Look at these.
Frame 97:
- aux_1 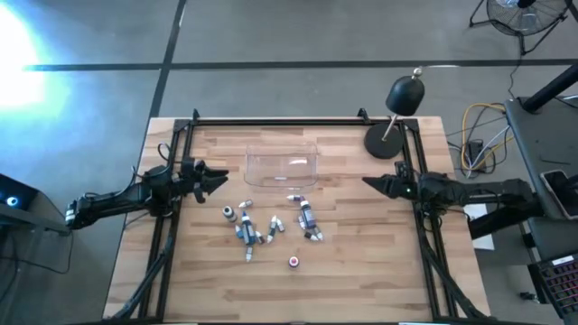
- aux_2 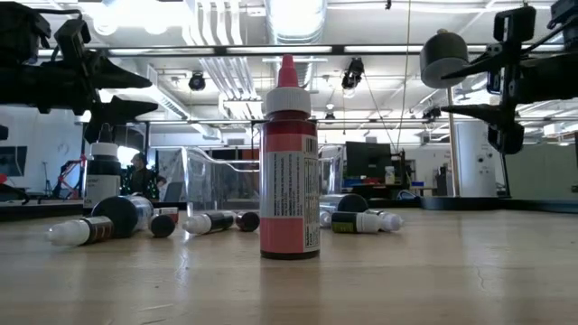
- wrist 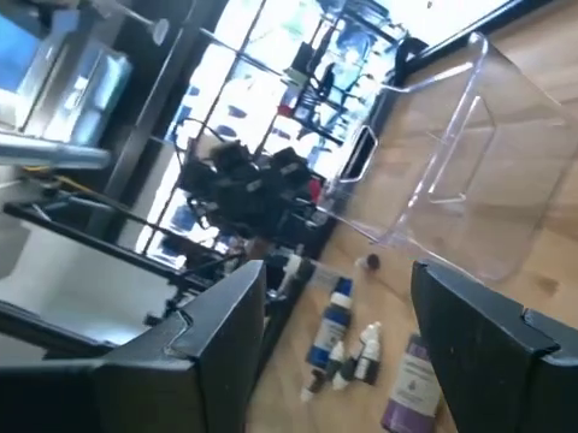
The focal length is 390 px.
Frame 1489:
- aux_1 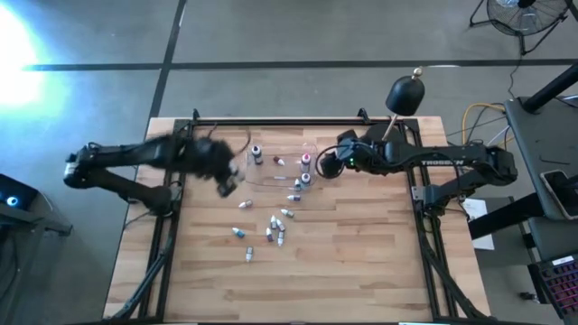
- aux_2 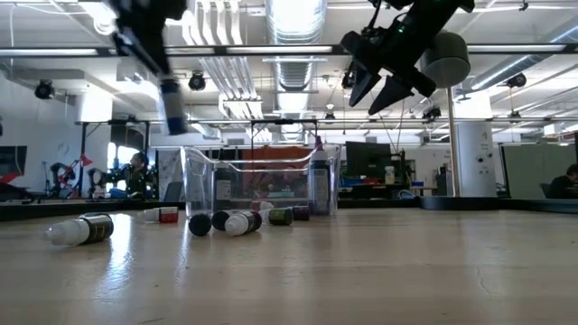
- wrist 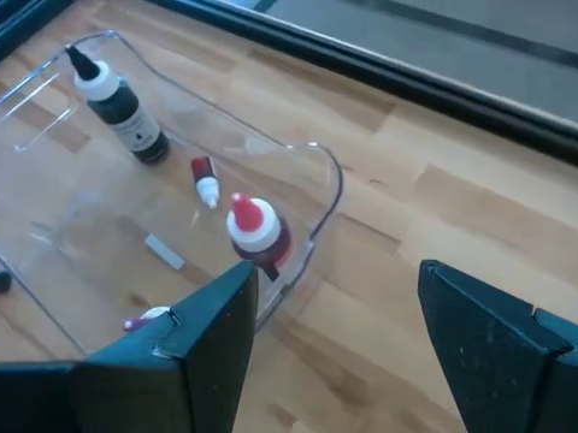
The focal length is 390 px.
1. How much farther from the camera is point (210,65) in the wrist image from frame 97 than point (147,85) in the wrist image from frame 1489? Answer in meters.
3.25
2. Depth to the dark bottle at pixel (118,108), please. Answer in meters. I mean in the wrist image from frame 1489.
0.32
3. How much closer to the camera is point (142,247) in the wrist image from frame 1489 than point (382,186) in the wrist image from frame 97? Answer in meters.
0.26
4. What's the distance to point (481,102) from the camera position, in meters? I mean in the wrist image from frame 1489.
0.33
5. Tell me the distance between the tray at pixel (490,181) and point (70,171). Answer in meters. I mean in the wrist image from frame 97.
3.93
